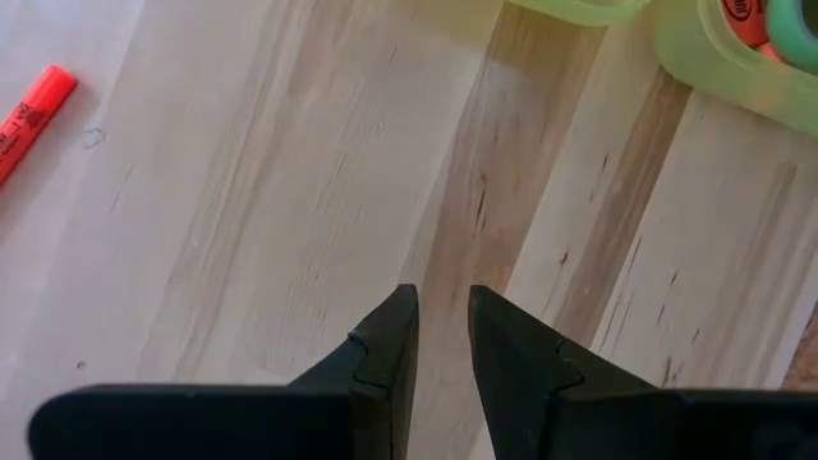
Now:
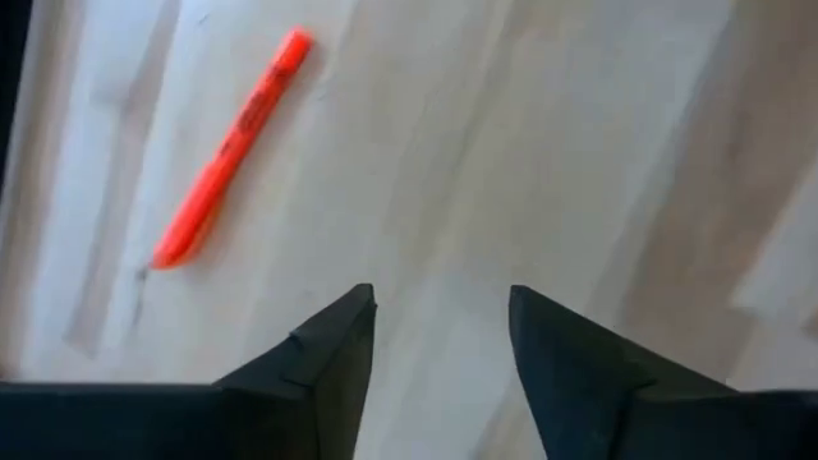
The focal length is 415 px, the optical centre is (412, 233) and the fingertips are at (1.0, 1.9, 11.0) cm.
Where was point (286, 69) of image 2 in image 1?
[43, 110]
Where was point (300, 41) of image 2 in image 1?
[61, 81]
